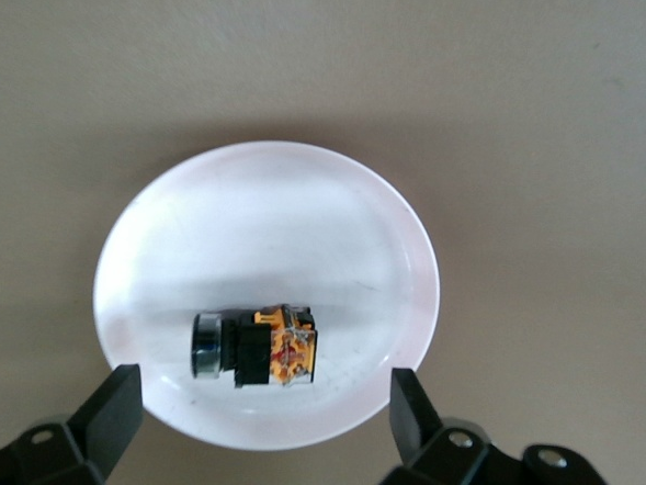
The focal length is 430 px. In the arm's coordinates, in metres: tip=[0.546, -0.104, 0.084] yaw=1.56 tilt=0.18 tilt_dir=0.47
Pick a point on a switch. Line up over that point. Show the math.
Switch: pixel (257, 347)
Spot straight below the gripper: (265, 287)
Offset right in the image ≈ -0.005 m
Offset up in the image ≈ -0.022 m
Image right, in the arm's axes = (cos(yaw), sin(yaw)) = (cos(1.56), sin(1.56)) = (0.011, 1.000)
Image up, in the arm's axes = (-sin(yaw), cos(yaw)) = (-1.000, 0.011)
Move = offset right * image right + offset up * image up = -0.005 * (0.011, 1.000) + (-0.022) * (-1.000, 0.011) = (0.022, -0.005) m
Goal = tip + move = (0.546, -0.104) + (0.022, -0.005) = (0.568, -0.109) m
Distance to move = sqrt(0.022^2 + (-0.005)^2) = 0.023 m
Lined up before moving (within 0.02 m)? 0.023 >= 0.02, so no
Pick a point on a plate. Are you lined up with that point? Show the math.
Plate: pixel (263, 223)
Spot straight below the gripper: (265, 287)
Offset right in the image ≈ 0.001 m
Offset up in the image ≈ 0.039 m
Image right, in the arm's axes = (cos(yaw), sin(yaw)) = (cos(1.56), sin(1.56)) = (0.011, 1.000)
Image up, in the arm's axes = (-sin(yaw), cos(yaw)) = (-1.000, 0.011)
Move = offset right * image right + offset up * image up = 0.001 * (0.011, 1.000) + 0.039 * (-1.000, 0.011) = (-0.039, 0.001) m
Goal = tip + move = (0.546, -0.104) + (-0.039, 0.001) = (0.507, -0.103) m
Distance to move = sqrt((-0.039)^2 + 0.001^2) = 0.039 m
Lined up (within 0.02 m)? 0.039 >= 0.02, so no
